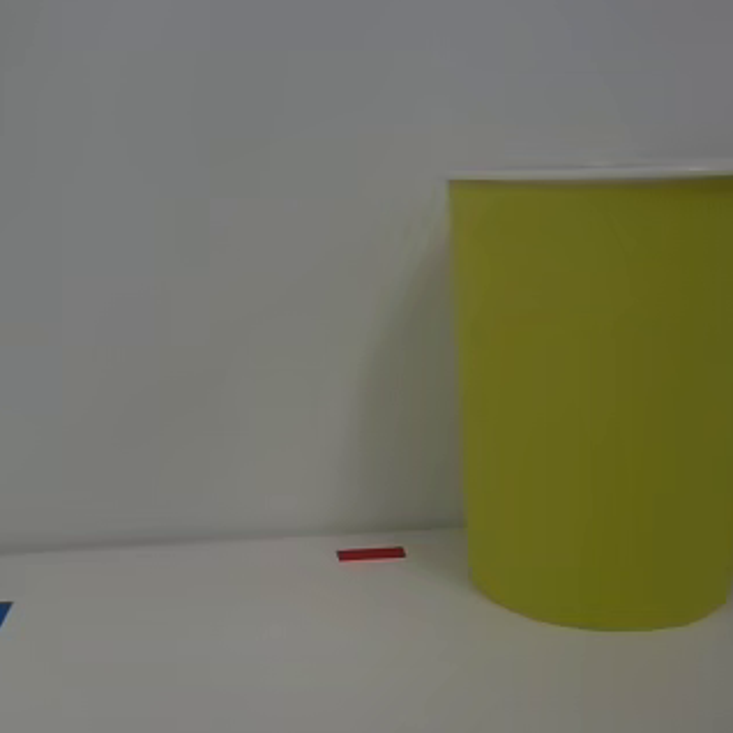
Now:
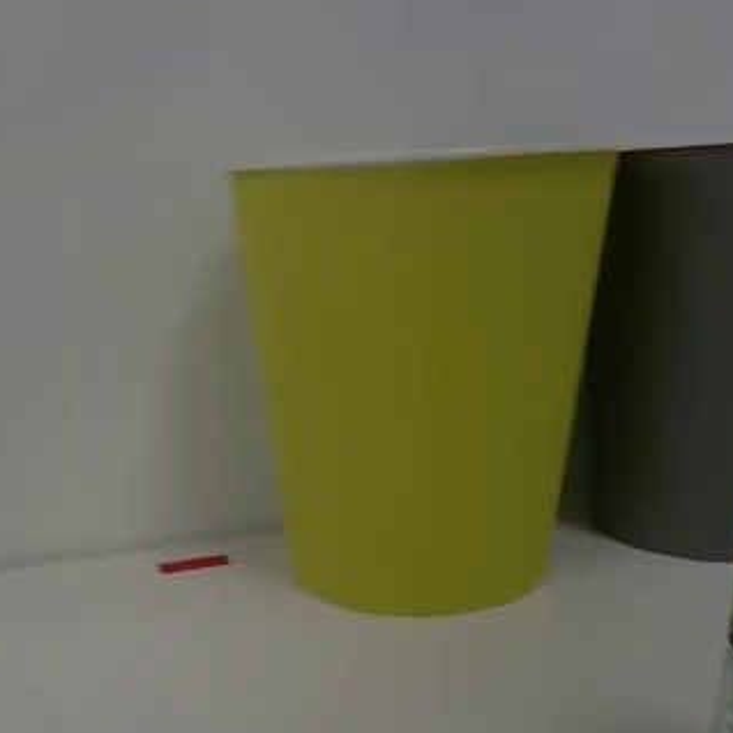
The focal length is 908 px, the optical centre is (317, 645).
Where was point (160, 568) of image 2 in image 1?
[337, 555]
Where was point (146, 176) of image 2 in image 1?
[364, 177]
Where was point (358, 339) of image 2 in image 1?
[559, 353]
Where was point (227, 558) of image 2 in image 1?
[403, 552]
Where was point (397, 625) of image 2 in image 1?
[567, 637]
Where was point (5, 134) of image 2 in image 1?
[237, 136]
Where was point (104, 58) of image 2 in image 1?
[336, 63]
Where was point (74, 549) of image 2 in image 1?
[260, 530]
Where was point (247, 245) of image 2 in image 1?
[457, 252]
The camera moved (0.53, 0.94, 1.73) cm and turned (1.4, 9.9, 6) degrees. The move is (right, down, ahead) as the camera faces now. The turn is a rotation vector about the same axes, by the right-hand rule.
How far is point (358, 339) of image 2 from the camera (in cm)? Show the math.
Same point in image 1: (559, 353)
Lens distortion: small
Corrected for the turn = (559, 353) rotated by (-1.4, -9.9, -6) degrees = (367, 370)
Parallax in y = 370 - 339 = 31 px
Pixels from centre = 370 - 645 = -275 px
Depth = (focal length × move down - pixels from centre × move ahead) / parallax = (908 × 0.94 - (-275) × 1.73) / 31 = (853.52 - (-475.75)) / 31 = 1329.27 / 31 = 42.9 cm
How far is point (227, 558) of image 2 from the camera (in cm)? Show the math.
Same point in image 1: (403, 552)
Lens distortion: small
Corrected for the turn = (403, 552) rotated by (-1.4, -9.9, -6) degrees = (237, 574)
Parallax in y = 574 - 558 = 16 px
Pixels from centre = 574 - 645 = -71 px
Depth = (focal length × move down - pixels from centre × move ahead) / parallax = (908 × 0.94 - (-71) × 1.73) / 16 = (853.52 - (-122.83)) / 16 = 976.35 / 16 = 61.0 cm
